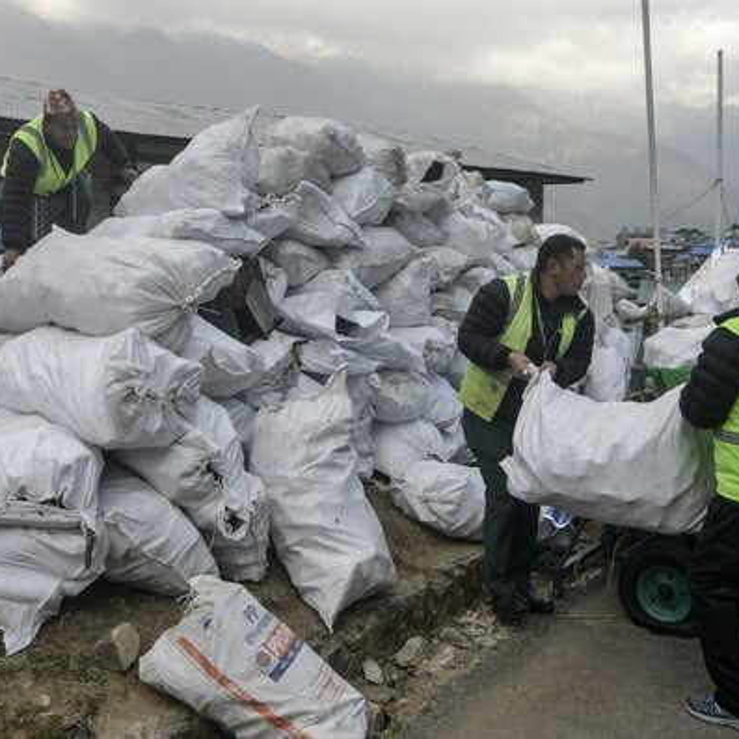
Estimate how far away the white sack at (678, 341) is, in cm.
420.7
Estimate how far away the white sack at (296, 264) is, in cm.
484.4
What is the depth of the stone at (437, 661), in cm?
358.6
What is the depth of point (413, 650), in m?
3.580
